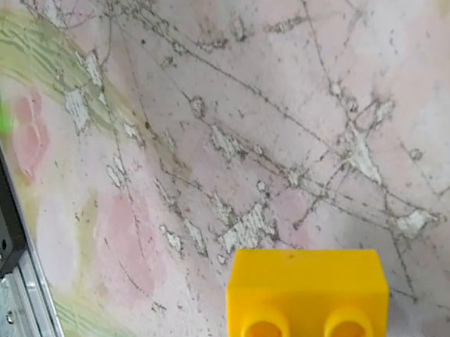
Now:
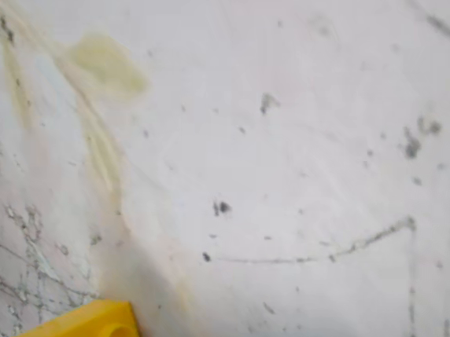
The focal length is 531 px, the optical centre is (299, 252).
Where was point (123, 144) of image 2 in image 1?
out of view
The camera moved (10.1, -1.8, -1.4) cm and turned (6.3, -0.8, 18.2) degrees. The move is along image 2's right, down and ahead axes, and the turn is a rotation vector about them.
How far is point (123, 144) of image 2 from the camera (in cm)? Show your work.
Same point in image 1: out of view, so can't triangulate
Estimated depth ≈ 12.7 cm
